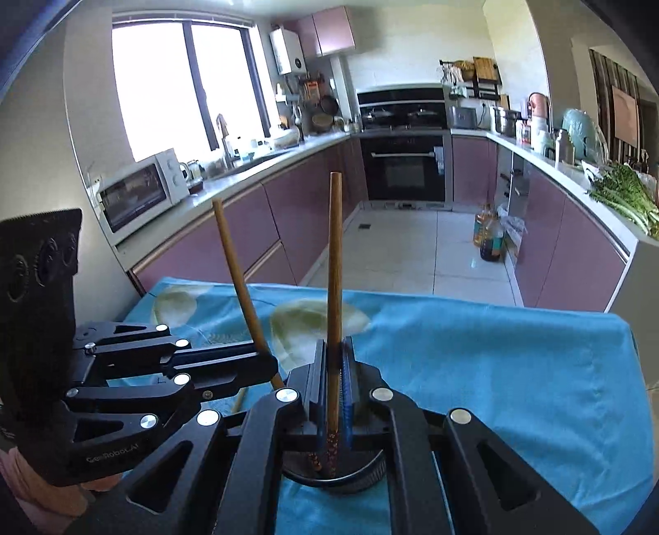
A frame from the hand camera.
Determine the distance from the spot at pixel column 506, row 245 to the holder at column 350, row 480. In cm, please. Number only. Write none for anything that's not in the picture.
177.0
